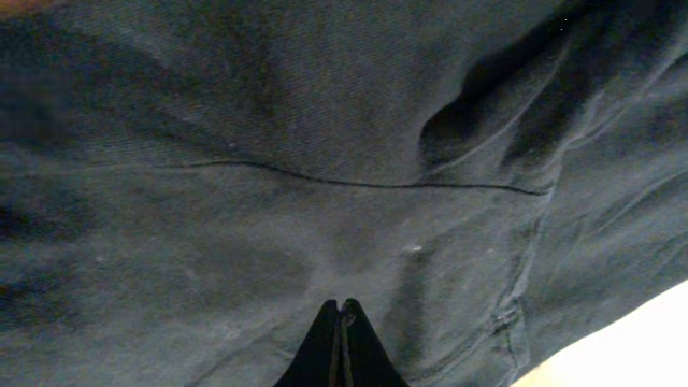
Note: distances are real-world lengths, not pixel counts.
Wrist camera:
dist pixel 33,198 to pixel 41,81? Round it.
About 1 in
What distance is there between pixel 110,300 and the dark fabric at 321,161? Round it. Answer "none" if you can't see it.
About 3 in
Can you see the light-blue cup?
No
